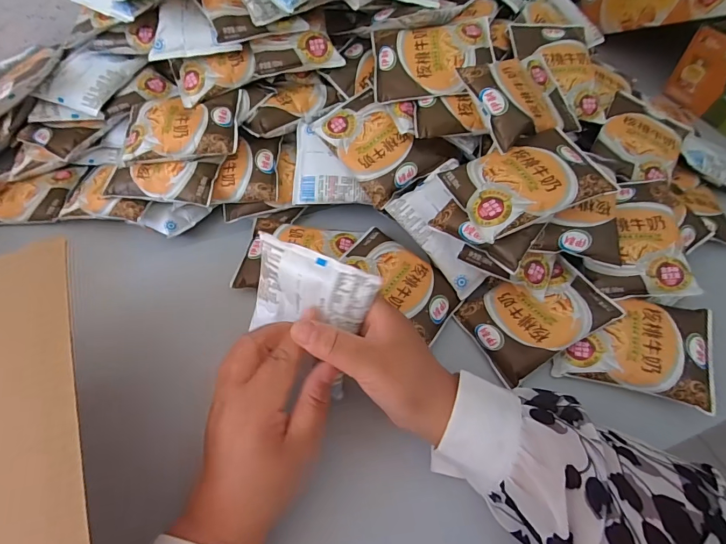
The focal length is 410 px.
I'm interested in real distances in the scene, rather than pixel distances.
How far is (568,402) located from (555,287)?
0.446ft

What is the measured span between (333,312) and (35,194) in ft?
1.48

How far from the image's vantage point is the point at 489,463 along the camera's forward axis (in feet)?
0.91

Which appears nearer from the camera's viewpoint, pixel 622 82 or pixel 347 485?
pixel 347 485

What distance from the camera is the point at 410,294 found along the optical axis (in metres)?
0.41

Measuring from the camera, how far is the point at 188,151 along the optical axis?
43.8cm

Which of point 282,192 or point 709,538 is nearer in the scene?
point 709,538

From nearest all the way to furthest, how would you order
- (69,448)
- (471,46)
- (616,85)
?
(69,448), (471,46), (616,85)

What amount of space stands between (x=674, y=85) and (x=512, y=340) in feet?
1.92

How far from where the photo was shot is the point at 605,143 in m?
0.45

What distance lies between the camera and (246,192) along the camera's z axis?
0.46m

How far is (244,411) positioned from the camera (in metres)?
0.26

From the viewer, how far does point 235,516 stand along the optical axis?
25.5 centimetres

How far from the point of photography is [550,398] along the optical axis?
12.07 inches

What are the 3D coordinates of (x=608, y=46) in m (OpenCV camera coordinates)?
(0.538, -0.494, 0.878)

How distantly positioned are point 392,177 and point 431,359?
22.2 cm

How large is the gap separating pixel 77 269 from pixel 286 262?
0.841 feet

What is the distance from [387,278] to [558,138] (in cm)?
21.8

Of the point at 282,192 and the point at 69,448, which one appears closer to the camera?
the point at 69,448

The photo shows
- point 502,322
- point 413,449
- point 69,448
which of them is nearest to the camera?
point 69,448

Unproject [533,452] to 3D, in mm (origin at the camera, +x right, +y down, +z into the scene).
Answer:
(114, 120, 269)

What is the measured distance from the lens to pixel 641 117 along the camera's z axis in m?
0.47

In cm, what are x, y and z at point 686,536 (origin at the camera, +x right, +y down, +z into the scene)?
(20.3, 16.5, 24.9)
